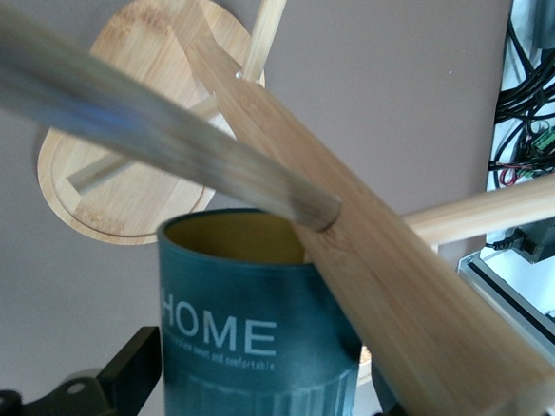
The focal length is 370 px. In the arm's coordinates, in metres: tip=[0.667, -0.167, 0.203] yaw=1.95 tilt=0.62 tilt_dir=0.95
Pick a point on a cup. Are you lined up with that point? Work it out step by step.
Cup: at (253, 340)
Where the gripper would land if it went straight down: (190, 159)
Gap right in the picture ≈ -0.011 m (measured parallel to the ground, though from here the point appears right of the landing spot)
Gap up in the picture ≈ 0.056 m (measured parallel to the ground, though from here the point appears below the landing spot)
Picture right, in the arm's axes = (cos(yaw), sin(yaw)) = (cos(1.95), sin(1.95)) = (-0.370, 0.929)
Picture up, in the arm's axes = (-sin(yaw), cos(yaw)) = (-0.929, -0.370)
Move = gap right × picture right + gap up × picture up = -0.011 × (-0.370, 0.929) + 0.056 × (-0.929, -0.370) = (-0.048, -0.031) m
New position = tip + move = (0.667, -0.167) + (-0.048, -0.031) = (0.619, -0.198) m
Length of the move = √((-0.048)² + (-0.031)²) = 0.057 m
Lined up (within 0.02 m)? 0.057 ≥ 0.02, so no
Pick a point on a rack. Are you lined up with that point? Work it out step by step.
Rack: at (362, 264)
Where the gripper would land if it went straight down: (190, 159)
Gap right in the picture ≈ 0.009 m
Gap up in the picture ≈ 0.092 m (measured parallel to the ground, though from here the point appears below the landing spot)
Picture right, in the arm's axes = (cos(yaw), sin(yaw)) = (cos(1.95), sin(1.95)) = (-0.370, 0.929)
Picture up, in the arm's axes = (-sin(yaw), cos(yaw)) = (-0.929, -0.370)
Move = gap right × picture right + gap up × picture up = 0.009 × (-0.370, 0.929) + 0.092 × (-0.929, -0.370) = (-0.089, -0.026) m
New position = tip + move = (0.667, -0.167) + (-0.089, -0.026) = (0.578, -0.193) m
Length of the move = √((-0.089)² + (-0.026)²) = 0.093 m
Lined up (within 0.02 m)? 0.093 ≥ 0.02, so no
